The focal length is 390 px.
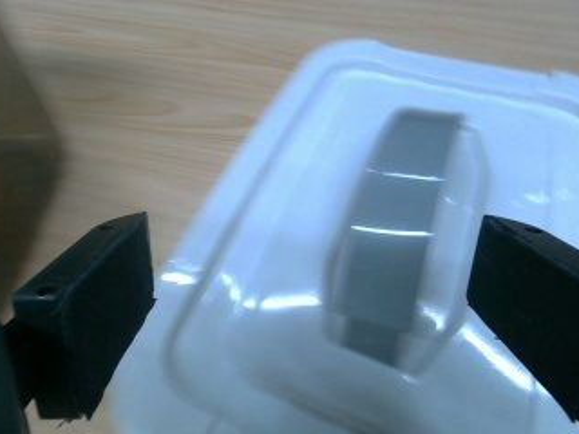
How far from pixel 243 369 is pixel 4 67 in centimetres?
26.7

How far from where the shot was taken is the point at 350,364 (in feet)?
0.462

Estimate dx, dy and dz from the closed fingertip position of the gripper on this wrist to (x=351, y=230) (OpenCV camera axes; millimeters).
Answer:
(16, -2, 15)

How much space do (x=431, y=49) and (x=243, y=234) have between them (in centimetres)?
17.4

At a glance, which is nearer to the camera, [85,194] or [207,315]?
[207,315]

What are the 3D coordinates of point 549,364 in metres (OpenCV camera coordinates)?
(0.049, 0.028, 0.076)

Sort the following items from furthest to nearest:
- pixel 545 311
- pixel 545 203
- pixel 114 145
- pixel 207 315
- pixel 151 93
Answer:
pixel 151 93 → pixel 114 145 → pixel 545 203 → pixel 207 315 → pixel 545 311

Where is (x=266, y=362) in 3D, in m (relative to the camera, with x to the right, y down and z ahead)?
(-0.008, 0.053, 0.142)

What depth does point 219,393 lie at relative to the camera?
0.447 feet

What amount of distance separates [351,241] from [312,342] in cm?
4.4

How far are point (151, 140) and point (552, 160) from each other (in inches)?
7.99

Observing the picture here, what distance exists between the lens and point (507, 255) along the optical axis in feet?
0.283

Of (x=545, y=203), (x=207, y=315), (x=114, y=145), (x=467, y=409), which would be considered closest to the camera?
(x=467, y=409)

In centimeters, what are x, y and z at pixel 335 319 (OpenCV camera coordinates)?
(1.7, 3.9, 15.1)

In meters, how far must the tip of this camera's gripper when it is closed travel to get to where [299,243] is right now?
0.058

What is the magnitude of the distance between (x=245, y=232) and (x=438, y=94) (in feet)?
0.449

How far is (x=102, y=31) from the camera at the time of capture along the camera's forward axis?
0.281m

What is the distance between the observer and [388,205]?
0.420 ft

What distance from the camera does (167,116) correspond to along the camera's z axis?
0.730ft

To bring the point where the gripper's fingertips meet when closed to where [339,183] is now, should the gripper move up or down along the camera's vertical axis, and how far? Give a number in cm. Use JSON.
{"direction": "up", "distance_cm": 2.2}

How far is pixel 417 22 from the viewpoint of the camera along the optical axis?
26.7 cm

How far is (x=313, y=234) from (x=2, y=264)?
140mm

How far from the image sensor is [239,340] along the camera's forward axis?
147 mm

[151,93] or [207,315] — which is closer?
[207,315]

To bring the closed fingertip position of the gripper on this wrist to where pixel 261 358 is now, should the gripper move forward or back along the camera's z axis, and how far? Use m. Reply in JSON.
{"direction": "forward", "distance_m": 0.030}

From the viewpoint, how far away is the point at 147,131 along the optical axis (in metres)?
0.216

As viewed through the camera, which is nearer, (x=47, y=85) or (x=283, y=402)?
(x=283, y=402)
